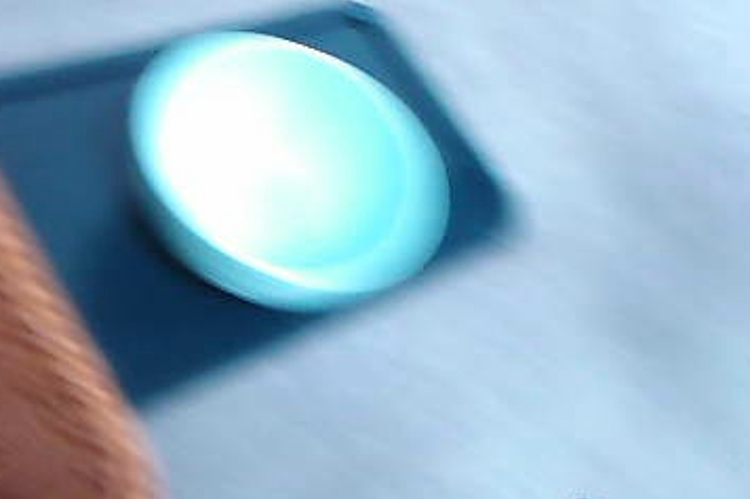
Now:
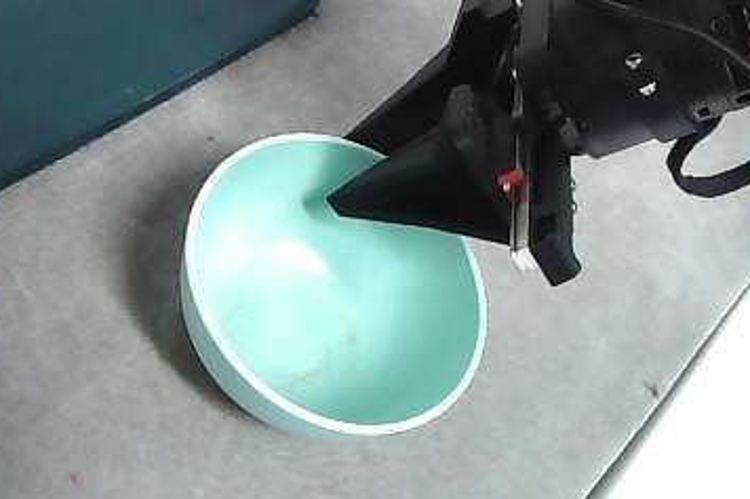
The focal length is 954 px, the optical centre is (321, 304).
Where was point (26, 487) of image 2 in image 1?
out of view
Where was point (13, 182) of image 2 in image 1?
[205, 388]
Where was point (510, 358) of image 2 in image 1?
out of view
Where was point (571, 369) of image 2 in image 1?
out of view
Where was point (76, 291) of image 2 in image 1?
out of view
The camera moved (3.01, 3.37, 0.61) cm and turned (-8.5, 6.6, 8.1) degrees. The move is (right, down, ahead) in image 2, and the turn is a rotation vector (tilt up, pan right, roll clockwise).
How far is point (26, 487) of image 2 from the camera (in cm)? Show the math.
Same point in image 1: out of view, so can't triangulate
Estimated depth: about 32.4 cm
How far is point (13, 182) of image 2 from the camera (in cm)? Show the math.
Same point in image 1: (205, 388)
Lens distortion: small
With the camera's turn undone = (205, 388) rotated by (8.5, -6.6, -8.1) degrees = (95, 270)
Parallax in y = 270 - 182 = 88 px
Pixels from centre = 270 - 304 = -34 px
Depth = (focal length * move down - pixels from centre * move ahead) / parallax = (954 * 3.37 - (-34) * 0.61) / 88 = (3214.98 - (-20.74)) / 88 = 3235.72 / 88 = 36.8 cm
